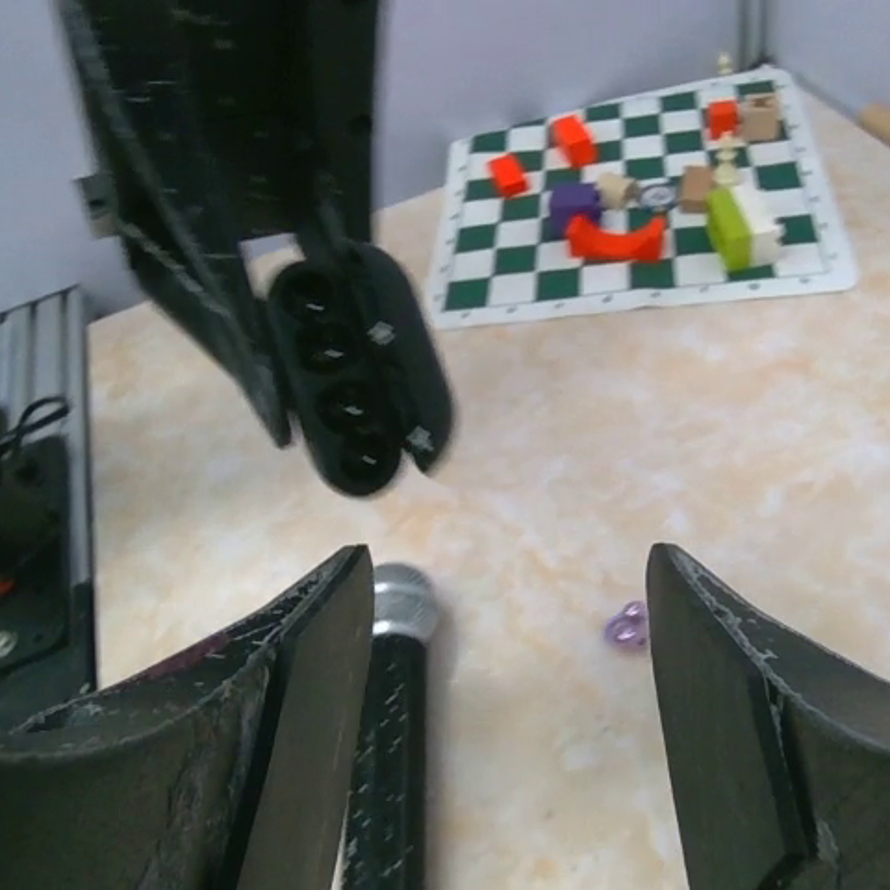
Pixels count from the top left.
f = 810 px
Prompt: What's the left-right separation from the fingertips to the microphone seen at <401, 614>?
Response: Left: 0.065 metres.

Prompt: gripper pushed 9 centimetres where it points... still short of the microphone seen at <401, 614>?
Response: Yes.

